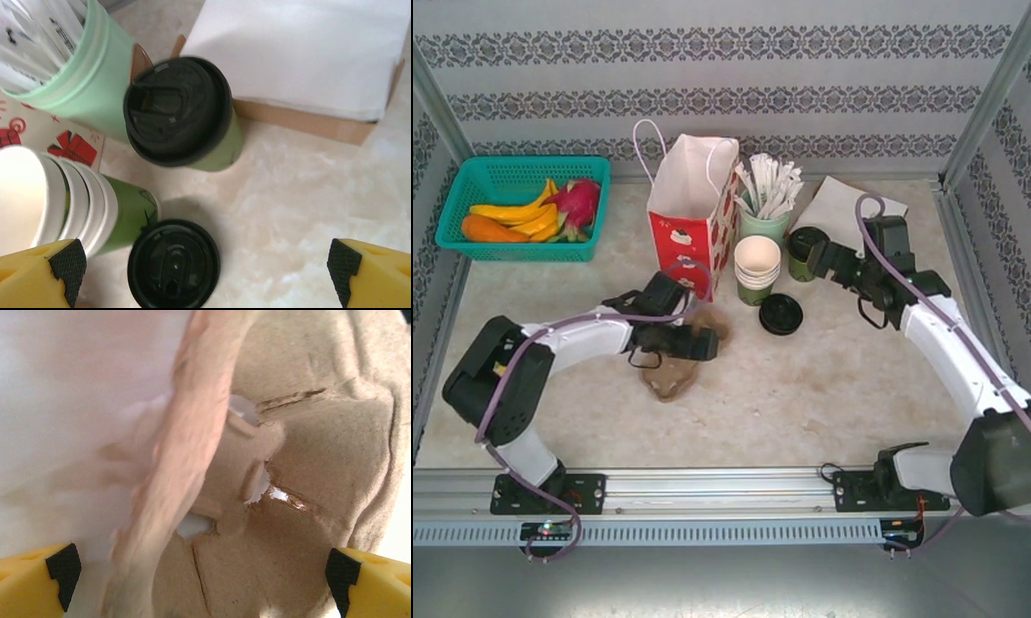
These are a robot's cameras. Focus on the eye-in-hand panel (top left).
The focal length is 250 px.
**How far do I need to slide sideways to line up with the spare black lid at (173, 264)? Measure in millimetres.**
Left: 32 mm.

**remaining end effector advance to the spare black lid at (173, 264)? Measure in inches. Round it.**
About 4 in.

